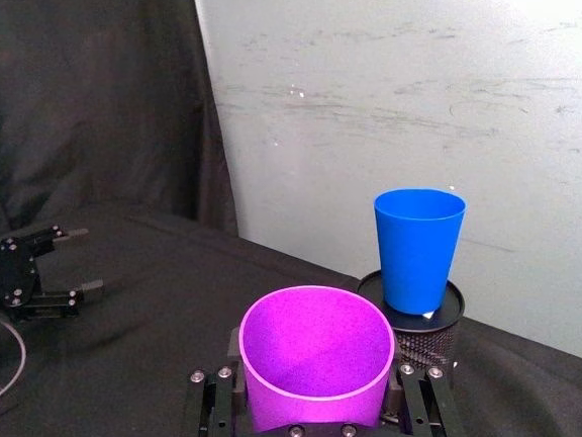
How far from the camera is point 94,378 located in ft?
1.270

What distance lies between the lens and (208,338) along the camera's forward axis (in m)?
0.432

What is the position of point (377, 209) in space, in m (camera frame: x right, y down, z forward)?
(0.061, -0.006, 0.282)

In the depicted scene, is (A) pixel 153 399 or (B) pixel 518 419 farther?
(A) pixel 153 399

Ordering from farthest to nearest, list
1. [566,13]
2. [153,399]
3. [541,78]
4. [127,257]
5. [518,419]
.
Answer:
[127,257], [541,78], [566,13], [153,399], [518,419]

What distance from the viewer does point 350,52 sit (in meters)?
0.706

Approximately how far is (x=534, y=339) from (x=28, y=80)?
990mm

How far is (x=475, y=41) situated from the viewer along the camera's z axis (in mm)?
569

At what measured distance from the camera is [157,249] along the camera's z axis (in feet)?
2.072

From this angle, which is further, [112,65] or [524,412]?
[112,65]

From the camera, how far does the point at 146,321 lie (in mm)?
466

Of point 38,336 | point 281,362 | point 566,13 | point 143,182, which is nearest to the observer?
point 281,362

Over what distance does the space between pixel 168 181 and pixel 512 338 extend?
2.482 ft

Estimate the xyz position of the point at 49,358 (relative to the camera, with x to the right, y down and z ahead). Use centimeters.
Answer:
(-25.7, 14.9, 41.6)

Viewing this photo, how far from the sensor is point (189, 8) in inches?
34.09

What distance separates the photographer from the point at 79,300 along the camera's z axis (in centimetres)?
35.7

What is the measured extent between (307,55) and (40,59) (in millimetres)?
490

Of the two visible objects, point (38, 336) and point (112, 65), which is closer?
point (38, 336)

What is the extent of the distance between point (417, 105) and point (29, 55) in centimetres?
68.3

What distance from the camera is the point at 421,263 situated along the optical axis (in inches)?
10.88

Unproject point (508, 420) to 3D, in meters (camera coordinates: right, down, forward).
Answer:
(0.174, 0.161, 0.320)

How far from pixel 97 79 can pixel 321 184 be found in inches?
19.67

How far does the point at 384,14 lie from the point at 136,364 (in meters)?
0.618
